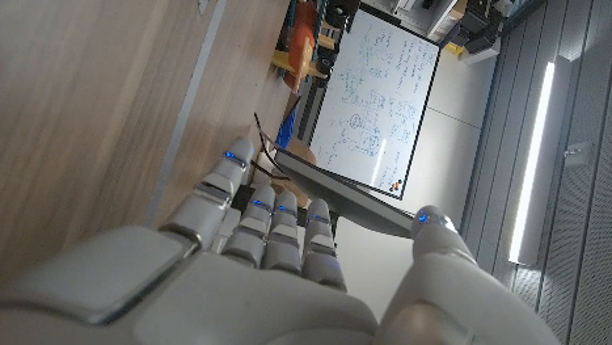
How far back from the lens is pixel <372, 155> (feet)? No need to be exact. 7 feet
How far away does pixel <400, 28> sit from the point where this was shot (feet)? No need to be exact. 7 feet
pixel <480, 38> further from lens than pixel <600, 211>
Yes or no? yes
Range to pixel <211, 126> (feet)? No need to be exact. 1 foot
